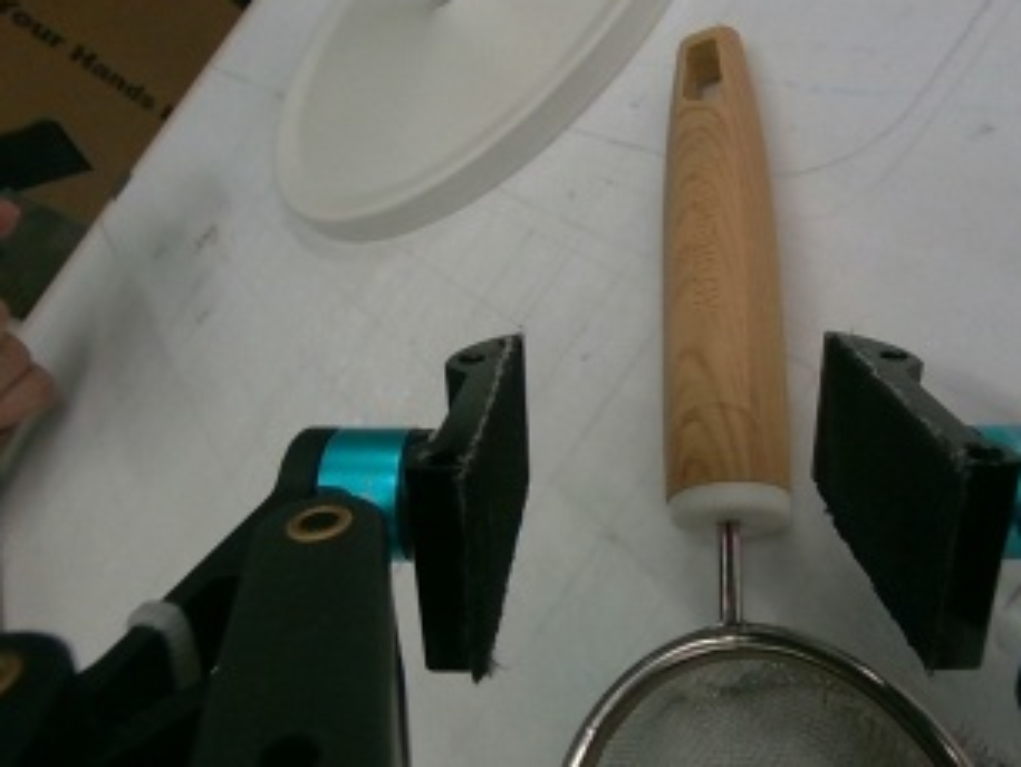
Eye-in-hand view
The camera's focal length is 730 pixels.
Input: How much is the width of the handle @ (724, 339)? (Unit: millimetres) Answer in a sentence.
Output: From the image, the width of the handle @ (724, 339) is estimated at 21 millimetres.
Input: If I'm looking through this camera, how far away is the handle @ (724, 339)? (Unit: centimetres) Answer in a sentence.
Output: The handle @ (724, 339) lies at roughly 13.1 centimetres from the camera.
